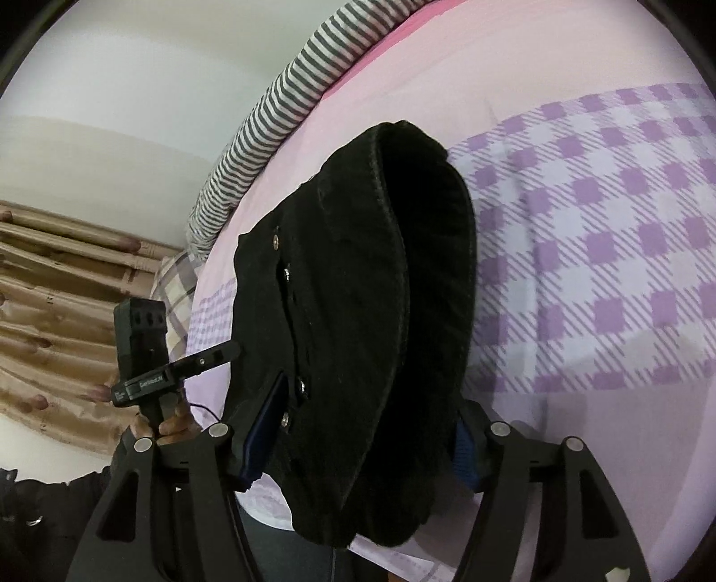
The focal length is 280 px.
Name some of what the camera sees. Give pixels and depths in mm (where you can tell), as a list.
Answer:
- checked cloth (174, 278): 872 mm
- pants (372, 314)

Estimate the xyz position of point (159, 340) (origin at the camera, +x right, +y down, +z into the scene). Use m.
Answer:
(-0.235, 0.044, 0.266)

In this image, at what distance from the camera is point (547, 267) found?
91 mm

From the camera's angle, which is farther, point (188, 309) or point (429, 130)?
point (188, 309)

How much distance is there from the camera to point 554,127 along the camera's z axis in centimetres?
9.0

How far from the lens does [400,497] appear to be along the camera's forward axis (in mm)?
93

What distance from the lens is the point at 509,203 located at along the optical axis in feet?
0.35

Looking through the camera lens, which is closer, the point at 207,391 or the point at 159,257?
the point at 207,391

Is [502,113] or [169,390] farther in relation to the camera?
[169,390]

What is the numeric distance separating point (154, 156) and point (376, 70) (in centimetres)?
75.5

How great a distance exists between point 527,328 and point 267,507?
0.915 ft

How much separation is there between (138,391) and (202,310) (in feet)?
1.63

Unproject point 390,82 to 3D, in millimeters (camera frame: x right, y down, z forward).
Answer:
(34, -224, 211)

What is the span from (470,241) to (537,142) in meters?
0.07

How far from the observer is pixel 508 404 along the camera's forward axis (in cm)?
9.2

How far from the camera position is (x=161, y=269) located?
3.098 feet

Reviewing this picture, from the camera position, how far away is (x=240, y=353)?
23.6 cm

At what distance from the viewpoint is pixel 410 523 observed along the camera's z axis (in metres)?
0.09
